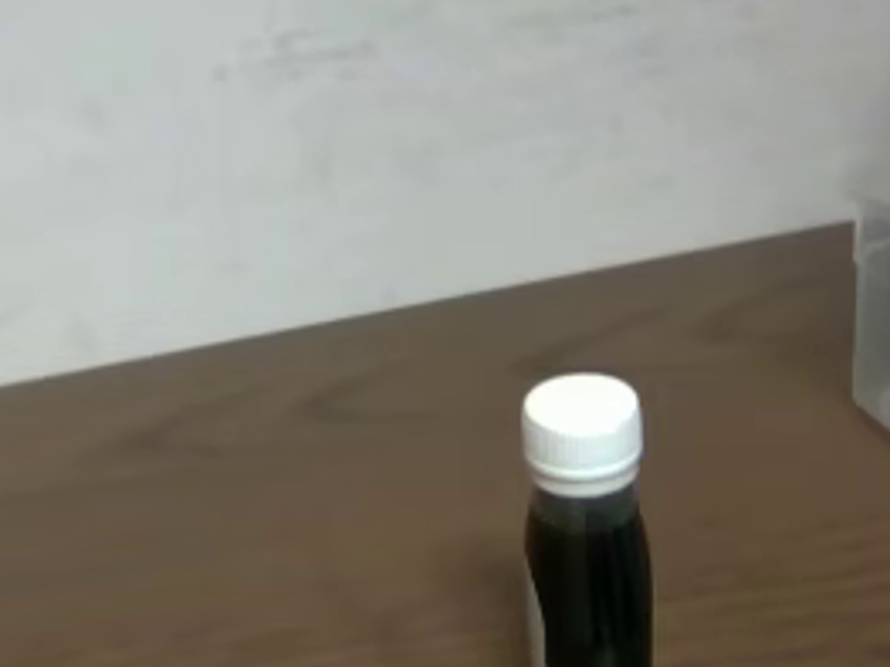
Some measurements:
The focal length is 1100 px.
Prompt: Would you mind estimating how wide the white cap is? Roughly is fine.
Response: about 1 inch

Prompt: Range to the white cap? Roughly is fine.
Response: about 11 inches

